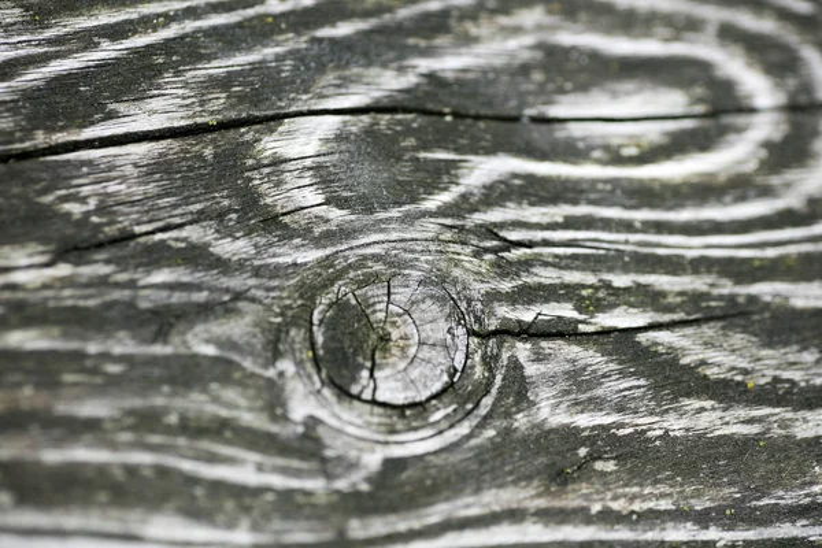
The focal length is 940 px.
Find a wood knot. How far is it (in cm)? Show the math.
Location: (397, 355)
Endpoints: (313, 311), (488, 402)
Span in the image = √((488 - 313)² + (402 - 311)²) = 197 px
Physical span ≈ 2.5 cm
Depth = focal length · physical span / span in the image = 940 · 2.5 / 197 = 11.9 cm
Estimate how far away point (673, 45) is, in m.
0.155
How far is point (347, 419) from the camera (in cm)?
11.5
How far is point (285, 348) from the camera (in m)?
0.115
